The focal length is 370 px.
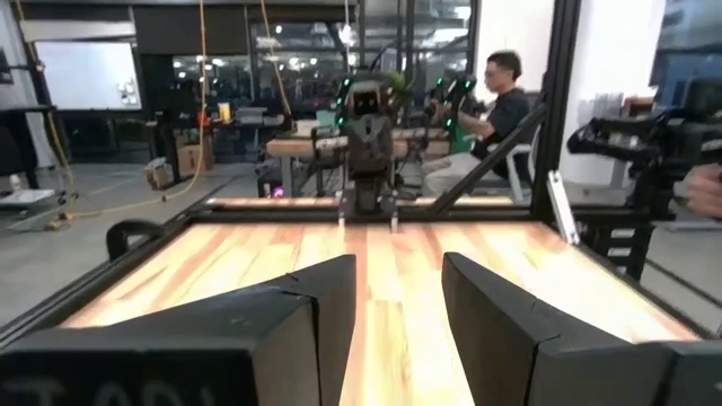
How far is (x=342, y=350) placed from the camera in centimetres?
8.1

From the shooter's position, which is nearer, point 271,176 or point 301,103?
point 271,176

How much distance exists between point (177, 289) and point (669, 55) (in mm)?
4735

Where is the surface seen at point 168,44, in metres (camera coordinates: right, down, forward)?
(-2.131, -1.764, 3.934)

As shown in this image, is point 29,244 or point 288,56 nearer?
point 29,244

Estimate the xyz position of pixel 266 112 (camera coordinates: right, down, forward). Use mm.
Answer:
(-1027, -993, 3828)

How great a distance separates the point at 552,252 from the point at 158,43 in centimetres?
456.3

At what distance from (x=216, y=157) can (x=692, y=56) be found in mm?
5294

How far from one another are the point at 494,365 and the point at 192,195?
425.2cm

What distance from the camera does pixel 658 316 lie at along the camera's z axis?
1.443ft

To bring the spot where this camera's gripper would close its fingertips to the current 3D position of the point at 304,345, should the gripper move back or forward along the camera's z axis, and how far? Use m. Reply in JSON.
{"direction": "back", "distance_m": 0.053}

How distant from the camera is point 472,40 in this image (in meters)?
4.028

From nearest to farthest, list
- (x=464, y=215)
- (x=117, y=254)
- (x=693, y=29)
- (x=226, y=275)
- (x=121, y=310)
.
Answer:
(x=121, y=310) < (x=226, y=275) < (x=117, y=254) < (x=464, y=215) < (x=693, y=29)

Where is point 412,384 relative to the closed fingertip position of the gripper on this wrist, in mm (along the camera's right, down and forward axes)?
(34, 146, 230)

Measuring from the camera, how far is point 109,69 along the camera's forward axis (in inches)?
154.06

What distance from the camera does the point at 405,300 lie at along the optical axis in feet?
1.573

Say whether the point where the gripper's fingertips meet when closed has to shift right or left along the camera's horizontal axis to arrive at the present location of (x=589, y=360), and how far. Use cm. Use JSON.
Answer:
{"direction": "right", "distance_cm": 1.8}

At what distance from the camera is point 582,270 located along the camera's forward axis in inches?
22.10

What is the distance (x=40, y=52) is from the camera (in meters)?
3.763

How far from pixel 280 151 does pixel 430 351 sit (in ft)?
5.959

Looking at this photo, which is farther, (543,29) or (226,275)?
(543,29)

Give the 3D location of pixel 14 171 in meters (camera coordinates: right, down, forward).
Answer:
(-3.140, -0.312, 3.241)

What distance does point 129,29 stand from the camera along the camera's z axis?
389.5 cm

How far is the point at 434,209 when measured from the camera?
0.782 meters

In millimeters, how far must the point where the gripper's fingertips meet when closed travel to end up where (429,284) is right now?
428

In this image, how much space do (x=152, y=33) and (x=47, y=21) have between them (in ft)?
3.428

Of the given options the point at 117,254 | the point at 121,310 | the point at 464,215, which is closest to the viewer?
the point at 121,310
